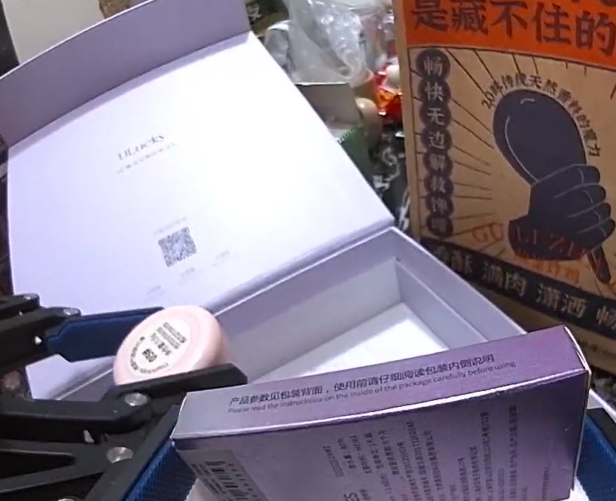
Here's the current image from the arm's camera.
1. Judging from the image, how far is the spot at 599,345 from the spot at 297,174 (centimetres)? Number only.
18.9
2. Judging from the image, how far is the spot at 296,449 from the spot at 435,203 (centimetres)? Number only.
16.4
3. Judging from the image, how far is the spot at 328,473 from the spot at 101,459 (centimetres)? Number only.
5.6
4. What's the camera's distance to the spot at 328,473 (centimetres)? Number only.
9.4
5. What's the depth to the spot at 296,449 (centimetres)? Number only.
9.0
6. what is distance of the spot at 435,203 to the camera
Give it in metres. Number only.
0.225
